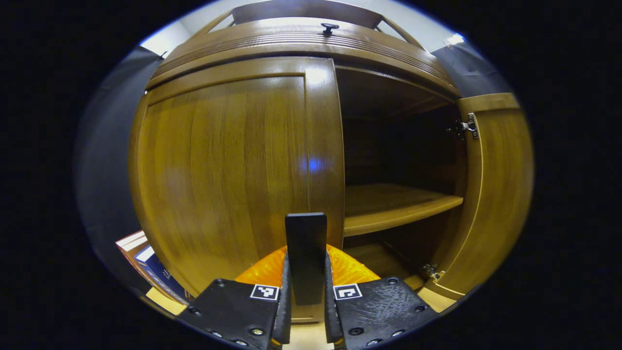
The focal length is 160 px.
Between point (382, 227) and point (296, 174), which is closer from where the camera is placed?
point (296, 174)

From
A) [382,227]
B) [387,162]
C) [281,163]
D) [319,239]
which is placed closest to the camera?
[319,239]

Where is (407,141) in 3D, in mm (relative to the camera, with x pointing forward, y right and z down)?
(357, 270, -111)

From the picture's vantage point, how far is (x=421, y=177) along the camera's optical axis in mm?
315

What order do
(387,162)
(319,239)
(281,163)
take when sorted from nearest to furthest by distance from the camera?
1. (319,239)
2. (281,163)
3. (387,162)

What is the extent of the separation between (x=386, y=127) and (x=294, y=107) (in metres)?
0.434

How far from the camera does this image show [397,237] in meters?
0.407

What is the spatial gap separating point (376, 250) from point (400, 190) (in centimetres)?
30.8

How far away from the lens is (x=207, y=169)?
125mm

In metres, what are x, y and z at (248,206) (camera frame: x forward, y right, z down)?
(0.134, -0.056, 0.031)

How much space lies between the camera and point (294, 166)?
0.134 metres

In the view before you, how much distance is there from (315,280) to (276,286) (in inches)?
2.06

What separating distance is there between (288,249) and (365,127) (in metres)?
0.483

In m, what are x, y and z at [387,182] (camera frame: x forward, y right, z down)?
(0.448, 0.245, 0.018)

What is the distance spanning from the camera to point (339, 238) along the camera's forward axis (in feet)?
0.475

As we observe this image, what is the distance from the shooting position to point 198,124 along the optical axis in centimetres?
11.9

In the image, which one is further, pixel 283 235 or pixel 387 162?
pixel 387 162

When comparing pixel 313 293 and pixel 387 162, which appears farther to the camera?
pixel 387 162

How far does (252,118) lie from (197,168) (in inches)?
3.07

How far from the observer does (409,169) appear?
0.358m

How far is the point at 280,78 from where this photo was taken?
125 mm

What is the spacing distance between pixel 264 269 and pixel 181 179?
129mm

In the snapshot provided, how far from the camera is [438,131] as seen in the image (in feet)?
0.771
